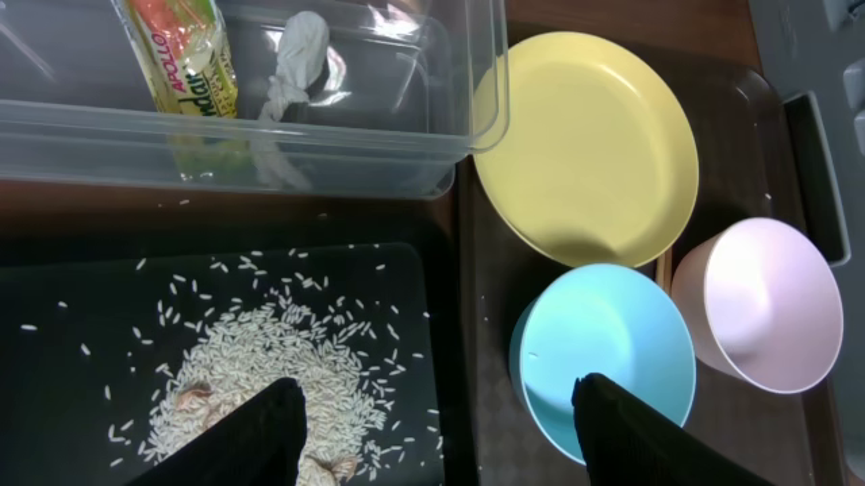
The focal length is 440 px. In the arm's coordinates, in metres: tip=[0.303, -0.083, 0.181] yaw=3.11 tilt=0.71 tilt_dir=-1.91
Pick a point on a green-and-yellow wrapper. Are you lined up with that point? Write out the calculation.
Green-and-yellow wrapper: pixel (177, 54)
Where the gripper would land, going straight down: (356, 360)
Offset right in the image ≈ -0.113 m
Offset up in the image ≈ 0.171 m
Image right, in the arm's axes = (cos(yaw), sin(yaw)) = (cos(3.11), sin(3.11)) = (-1.000, 0.032)
Image up, in the arm's axes = (-sin(yaw), cos(yaw)) = (-0.032, -1.000)
Move = offset right * image right + offset up * image up = -0.113 * (-1.000, 0.032) + 0.171 * (-0.032, -1.000) = (0.108, -0.175) m
Target = tip + move = (0.303, -0.083) + (0.108, -0.175) = (0.411, -0.258) m
Distance to move = sqrt(0.108^2 + (-0.175)^2) = 0.206 m
Lined up (within 0.02 m)? 0.206 >= 0.02, so no
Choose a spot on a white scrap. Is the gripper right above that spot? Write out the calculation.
White scrap: pixel (299, 54)
Where the gripper would land, going straight down: (356, 360)
Offset right in the image ≈ -0.048 m
Offset up in the image ≈ 0.186 m
Image right, in the arm's axes = (cos(yaw), sin(yaw)) = (cos(3.11), sin(3.11)) = (-1.000, 0.032)
Image up, in the arm's axes = (-sin(yaw), cos(yaw)) = (-0.032, -1.000)
Move = offset right * image right + offset up * image up = -0.048 * (-1.000, 0.032) + 0.186 * (-0.032, -1.000) = (0.042, -0.188) m
Target = tip + move = (0.303, -0.083) + (0.042, -0.188) = (0.345, -0.271) m
Distance to move = sqrt(0.042^2 + (-0.188)^2) = 0.193 m
Lined up (within 0.02 m)? 0.193 >= 0.02, so no
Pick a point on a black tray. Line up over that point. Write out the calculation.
Black tray: pixel (404, 292)
Where the gripper would land, going straight down: (356, 360)
Offset right in the image ≈ 0.030 m
Offset up in the image ≈ 0.044 m
Image right, in the arm's axes = (cos(yaw), sin(yaw)) = (cos(3.11), sin(3.11)) = (-1.000, 0.032)
Image up, in the arm's axes = (-sin(yaw), cos(yaw)) = (-0.032, -1.000)
Move = offset right * image right + offset up * image up = 0.030 * (-1.000, 0.032) + 0.044 * (-0.032, -1.000) = (-0.031, -0.043) m
Target = tip + move = (0.303, -0.083) + (-0.031, -0.043) = (0.272, -0.126) m
Distance to move = sqrt((-0.031)^2 + (-0.043)^2) = 0.053 m
Lined up to begin with (within 0.02 m)? 0.053 >= 0.02, so no
